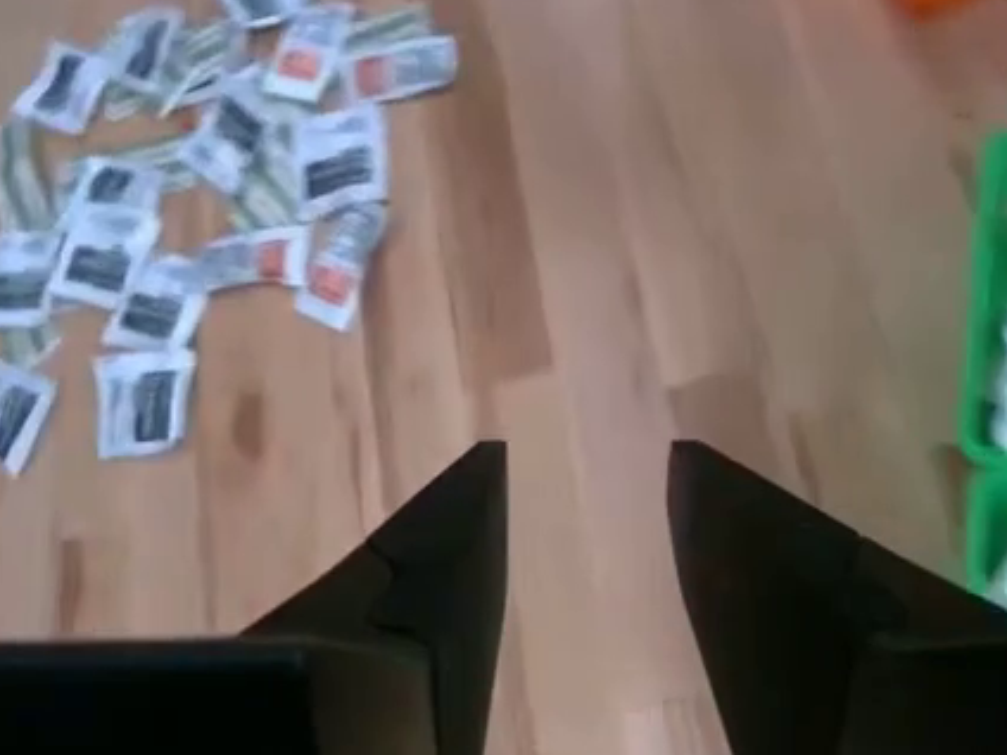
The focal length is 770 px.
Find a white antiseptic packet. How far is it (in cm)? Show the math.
Pixel: (60, 100)
Edges: (46, 124), (83, 49)
Span in the image = √((83 - 46)² + (124 - 49)²) = 84 px
Actual span ≈ 5.1 cm
Depth = focal length × actual span / span in the image = 770 × 5.1 / 84 = 46.7 cm
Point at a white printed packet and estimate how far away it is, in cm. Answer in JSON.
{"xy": [5, 409], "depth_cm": 40.7}
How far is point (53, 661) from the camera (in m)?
0.034
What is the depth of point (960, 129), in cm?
31.5
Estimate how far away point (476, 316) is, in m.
0.352
